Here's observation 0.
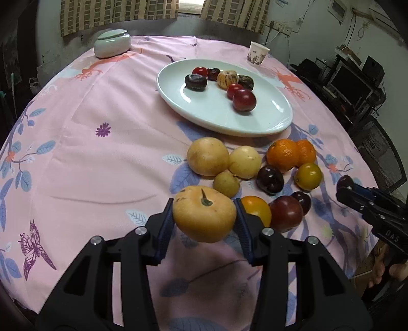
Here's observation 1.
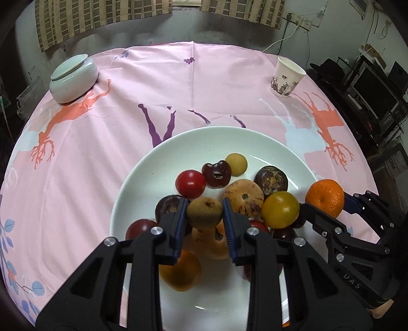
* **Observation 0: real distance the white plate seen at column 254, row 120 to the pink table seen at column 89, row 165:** 0.255m
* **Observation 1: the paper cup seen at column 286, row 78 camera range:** 0.265m
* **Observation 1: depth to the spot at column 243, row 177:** 0.191m
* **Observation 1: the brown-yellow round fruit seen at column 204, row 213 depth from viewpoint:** 0.103m
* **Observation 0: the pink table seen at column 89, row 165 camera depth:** 0.152m
